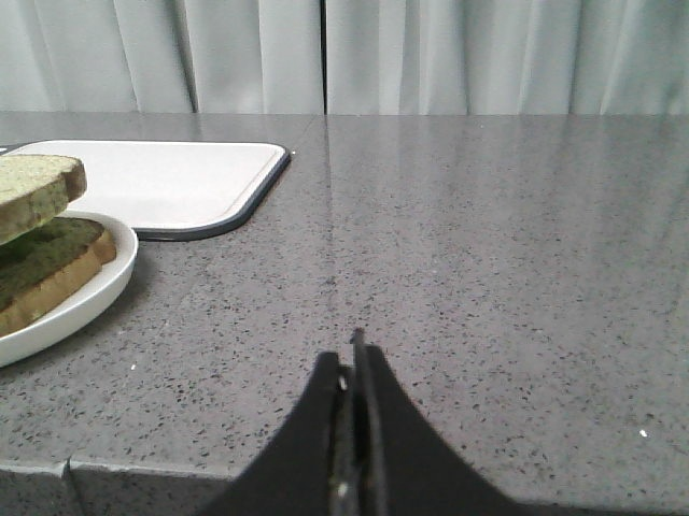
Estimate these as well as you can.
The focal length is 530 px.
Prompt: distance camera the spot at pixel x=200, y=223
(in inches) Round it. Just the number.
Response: 16

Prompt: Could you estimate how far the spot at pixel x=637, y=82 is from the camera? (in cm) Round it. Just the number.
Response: 70

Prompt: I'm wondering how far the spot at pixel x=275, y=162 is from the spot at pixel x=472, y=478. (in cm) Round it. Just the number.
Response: 49

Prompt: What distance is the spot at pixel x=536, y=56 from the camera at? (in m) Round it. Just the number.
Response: 0.70

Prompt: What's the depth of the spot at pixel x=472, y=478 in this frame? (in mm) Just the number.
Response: 68

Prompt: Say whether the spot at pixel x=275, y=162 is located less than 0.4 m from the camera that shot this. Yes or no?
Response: no

